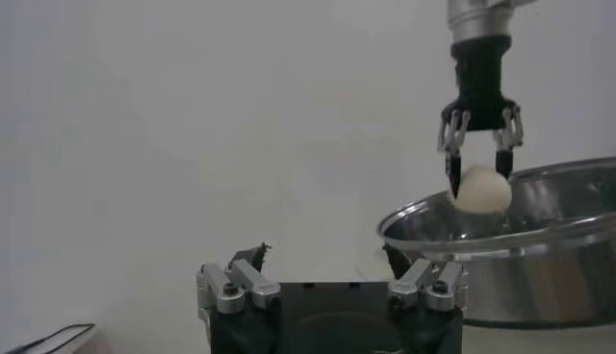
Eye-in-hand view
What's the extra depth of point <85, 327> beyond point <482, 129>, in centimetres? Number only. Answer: 21.0
